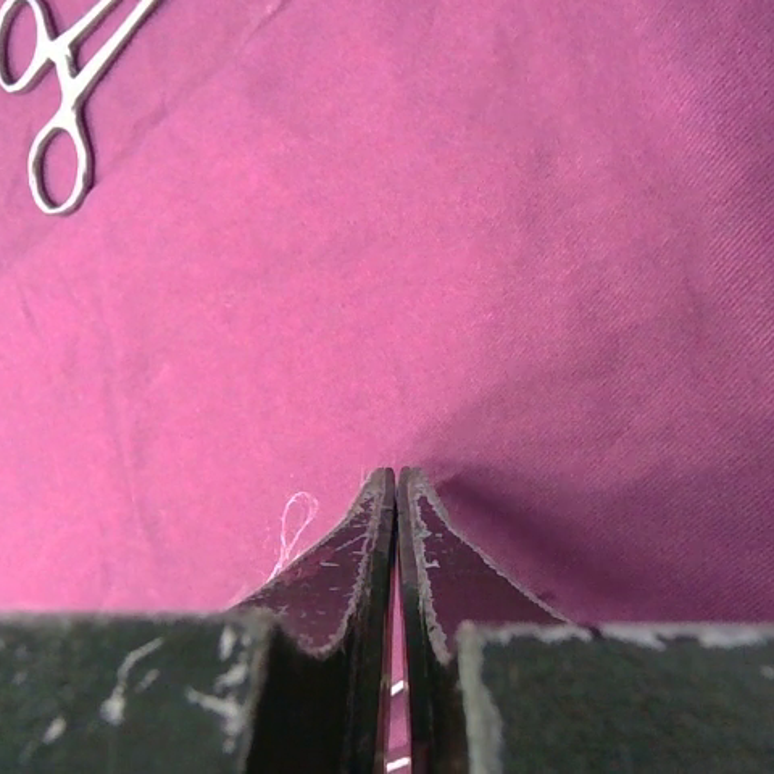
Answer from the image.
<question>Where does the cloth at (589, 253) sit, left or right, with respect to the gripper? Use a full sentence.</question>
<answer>To center on the cloth at (589, 253), the arm must translate right.</answer>
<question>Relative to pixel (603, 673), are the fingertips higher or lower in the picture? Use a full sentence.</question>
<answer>In the picture, the fingertips appear higher than pixel (603, 673).</answer>
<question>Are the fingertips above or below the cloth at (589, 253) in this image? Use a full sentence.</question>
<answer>In the image, the fingertips are below the cloth at (589, 253).</answer>
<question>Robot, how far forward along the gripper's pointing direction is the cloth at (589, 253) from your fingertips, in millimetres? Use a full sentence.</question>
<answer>Moving straight along its axis, the tool tip reaches the level of the cloth at (589, 253) after 21 millimetres.</answer>
